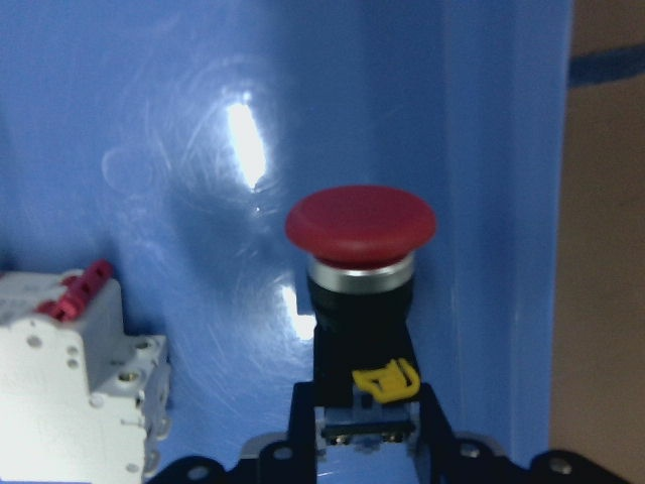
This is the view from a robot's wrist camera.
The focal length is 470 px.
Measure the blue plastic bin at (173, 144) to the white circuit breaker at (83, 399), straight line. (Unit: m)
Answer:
around 0.093 m
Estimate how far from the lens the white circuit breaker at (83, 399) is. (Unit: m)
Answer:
around 0.159 m
